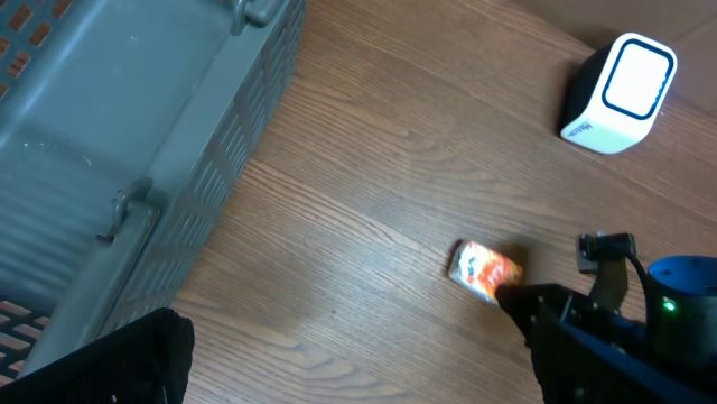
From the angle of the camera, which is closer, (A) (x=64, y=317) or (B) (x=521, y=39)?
(A) (x=64, y=317)

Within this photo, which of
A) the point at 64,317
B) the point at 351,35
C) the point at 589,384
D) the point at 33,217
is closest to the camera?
the point at 589,384

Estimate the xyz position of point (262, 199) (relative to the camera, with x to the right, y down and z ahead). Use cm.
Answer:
(-11.2, -0.5, 41.8)

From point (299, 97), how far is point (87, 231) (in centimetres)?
27.1

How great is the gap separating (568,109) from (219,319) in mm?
512

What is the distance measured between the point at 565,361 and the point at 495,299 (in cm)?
36.2

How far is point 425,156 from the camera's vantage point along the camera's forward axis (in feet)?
1.507

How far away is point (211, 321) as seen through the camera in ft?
1.278

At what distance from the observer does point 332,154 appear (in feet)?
1.442

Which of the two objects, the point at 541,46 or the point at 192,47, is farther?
the point at 541,46

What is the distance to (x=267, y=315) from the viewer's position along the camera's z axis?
0.400 metres

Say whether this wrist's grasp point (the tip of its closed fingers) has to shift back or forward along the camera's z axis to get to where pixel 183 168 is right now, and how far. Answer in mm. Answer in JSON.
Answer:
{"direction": "forward", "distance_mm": 90}

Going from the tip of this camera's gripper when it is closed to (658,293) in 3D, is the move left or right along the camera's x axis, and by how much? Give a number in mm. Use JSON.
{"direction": "right", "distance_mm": 204}

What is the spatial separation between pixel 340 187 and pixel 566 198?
30.4 cm

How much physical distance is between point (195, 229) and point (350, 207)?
7.29 inches

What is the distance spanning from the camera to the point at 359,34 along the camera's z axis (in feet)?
1.545

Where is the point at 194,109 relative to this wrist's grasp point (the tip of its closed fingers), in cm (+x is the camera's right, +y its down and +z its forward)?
(-8.7, -8.3, 9.7)

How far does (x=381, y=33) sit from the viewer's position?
477 mm

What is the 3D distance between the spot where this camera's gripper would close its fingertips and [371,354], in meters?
0.345

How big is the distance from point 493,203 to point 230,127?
13.63 inches

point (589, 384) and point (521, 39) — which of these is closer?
point (589, 384)

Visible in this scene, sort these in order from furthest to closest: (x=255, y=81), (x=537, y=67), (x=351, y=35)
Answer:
1. (x=537, y=67)
2. (x=351, y=35)
3. (x=255, y=81)

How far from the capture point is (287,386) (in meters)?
0.392

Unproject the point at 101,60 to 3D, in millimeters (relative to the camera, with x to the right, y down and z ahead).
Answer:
(-288, -159, 400)

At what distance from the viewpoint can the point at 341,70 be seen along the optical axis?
1.505 feet

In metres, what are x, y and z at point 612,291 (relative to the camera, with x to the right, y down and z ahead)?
(0.233, 0.081, 0.334)

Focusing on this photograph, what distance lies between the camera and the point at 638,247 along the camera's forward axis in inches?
19.31
